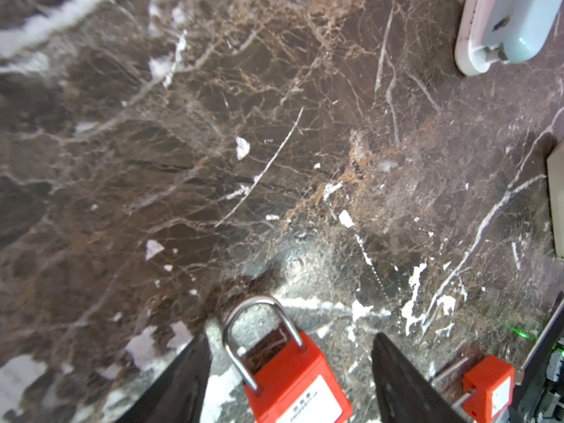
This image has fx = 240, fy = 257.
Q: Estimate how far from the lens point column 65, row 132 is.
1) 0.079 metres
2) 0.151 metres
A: 1)
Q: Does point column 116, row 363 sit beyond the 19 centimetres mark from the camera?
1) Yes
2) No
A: 2)
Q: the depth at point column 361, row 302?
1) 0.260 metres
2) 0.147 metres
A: 2)
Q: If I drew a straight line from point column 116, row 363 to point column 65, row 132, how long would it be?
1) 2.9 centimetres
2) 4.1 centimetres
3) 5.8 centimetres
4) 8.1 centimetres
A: 4)
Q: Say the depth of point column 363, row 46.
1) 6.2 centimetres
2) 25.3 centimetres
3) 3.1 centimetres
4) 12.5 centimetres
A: 4)
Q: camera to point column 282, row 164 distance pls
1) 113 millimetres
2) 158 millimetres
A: 1)
